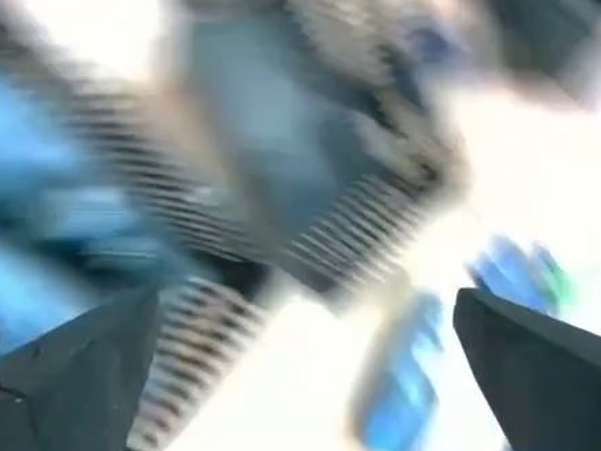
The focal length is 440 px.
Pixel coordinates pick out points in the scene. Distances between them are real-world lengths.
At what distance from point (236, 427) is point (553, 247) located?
0.994 ft

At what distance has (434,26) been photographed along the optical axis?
29.5 centimetres

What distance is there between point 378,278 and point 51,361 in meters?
0.238

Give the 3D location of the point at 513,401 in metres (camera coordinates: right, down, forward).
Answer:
(0.042, 0.035, 0.089)

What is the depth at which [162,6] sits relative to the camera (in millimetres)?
198

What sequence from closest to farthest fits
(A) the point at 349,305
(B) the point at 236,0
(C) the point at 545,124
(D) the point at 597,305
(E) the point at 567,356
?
(E) the point at 567,356 → (B) the point at 236,0 → (A) the point at 349,305 → (C) the point at 545,124 → (D) the point at 597,305

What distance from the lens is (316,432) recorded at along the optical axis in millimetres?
269

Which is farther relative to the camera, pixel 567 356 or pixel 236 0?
pixel 236 0

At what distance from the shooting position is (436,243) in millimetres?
311

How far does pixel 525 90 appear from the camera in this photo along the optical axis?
351 mm

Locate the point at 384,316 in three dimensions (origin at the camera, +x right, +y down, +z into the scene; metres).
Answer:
(0.054, 0.059, 0.291)

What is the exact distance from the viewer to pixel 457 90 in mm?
313

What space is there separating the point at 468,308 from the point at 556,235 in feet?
1.088

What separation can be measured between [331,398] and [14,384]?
0.240 meters

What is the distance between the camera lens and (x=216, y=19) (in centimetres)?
20.9

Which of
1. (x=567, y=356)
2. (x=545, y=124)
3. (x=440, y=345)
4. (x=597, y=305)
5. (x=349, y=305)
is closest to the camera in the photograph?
(x=567, y=356)

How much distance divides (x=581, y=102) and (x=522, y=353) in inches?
15.21

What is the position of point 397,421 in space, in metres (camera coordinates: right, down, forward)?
(0.065, 0.134, 0.304)

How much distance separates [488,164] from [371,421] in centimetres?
20.1

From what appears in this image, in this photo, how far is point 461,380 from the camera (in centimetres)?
33.5

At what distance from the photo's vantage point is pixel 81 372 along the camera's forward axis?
0.068m

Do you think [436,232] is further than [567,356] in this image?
Yes

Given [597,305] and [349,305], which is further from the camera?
[597,305]
